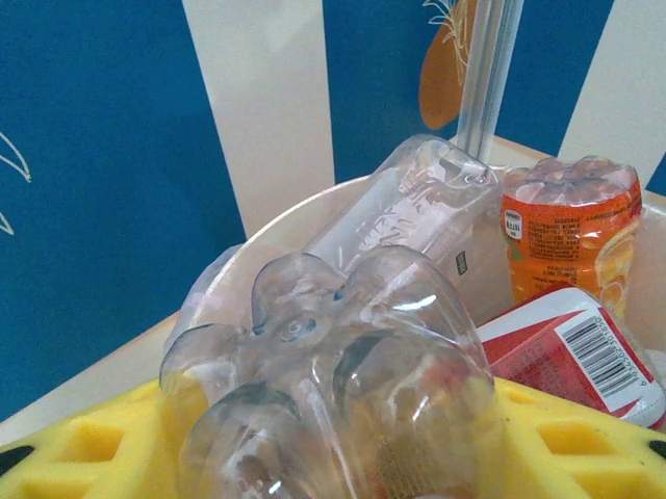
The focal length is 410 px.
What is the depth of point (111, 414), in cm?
7.3
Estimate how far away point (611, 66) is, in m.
0.460
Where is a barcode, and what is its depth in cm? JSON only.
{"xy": [597, 350], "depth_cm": 15.7}
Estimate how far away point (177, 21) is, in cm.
27.7
